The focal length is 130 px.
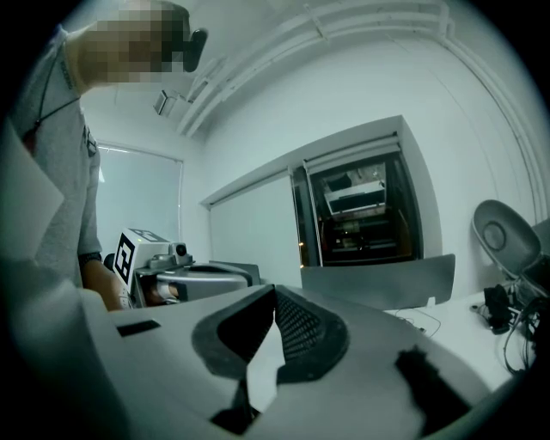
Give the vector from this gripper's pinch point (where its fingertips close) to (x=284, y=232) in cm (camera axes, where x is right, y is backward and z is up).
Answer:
(7.2, -91.9, -4.5)

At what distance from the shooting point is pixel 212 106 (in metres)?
1.147

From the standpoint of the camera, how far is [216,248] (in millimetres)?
1554

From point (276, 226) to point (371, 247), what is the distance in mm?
764

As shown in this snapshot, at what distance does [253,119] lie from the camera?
1.106 meters

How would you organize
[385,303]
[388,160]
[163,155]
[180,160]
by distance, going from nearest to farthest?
1. [385,303]
2. [388,160]
3. [163,155]
4. [180,160]

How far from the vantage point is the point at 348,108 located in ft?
2.024

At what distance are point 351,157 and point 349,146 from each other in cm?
8.2

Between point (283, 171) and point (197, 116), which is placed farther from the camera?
point (197, 116)

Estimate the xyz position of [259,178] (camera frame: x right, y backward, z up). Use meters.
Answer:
(-0.167, -1.182, 0.396)

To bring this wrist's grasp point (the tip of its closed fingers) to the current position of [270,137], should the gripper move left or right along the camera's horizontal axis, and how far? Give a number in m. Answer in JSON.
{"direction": "left", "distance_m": 0.047}

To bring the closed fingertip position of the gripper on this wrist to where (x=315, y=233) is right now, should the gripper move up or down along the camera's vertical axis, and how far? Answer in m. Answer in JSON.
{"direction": "down", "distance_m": 0.046}

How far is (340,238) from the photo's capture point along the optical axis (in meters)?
0.928

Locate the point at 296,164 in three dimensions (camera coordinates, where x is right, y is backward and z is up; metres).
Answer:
(0.159, -1.014, 0.460)

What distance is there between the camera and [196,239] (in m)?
1.520

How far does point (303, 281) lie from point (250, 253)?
2.158 feet

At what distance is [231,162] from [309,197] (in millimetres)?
868

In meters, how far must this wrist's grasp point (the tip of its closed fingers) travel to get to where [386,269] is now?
0.648

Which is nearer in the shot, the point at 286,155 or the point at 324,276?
the point at 324,276

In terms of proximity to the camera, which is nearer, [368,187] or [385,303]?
[385,303]

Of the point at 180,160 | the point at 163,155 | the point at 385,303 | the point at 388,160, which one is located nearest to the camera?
the point at 385,303

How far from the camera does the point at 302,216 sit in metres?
1.021

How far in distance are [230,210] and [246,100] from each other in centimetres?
137.2

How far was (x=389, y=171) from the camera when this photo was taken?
0.751 m

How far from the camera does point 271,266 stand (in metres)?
1.080

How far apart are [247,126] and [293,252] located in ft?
4.222

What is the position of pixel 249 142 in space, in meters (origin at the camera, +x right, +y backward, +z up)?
(-0.256, -1.100, 0.736)
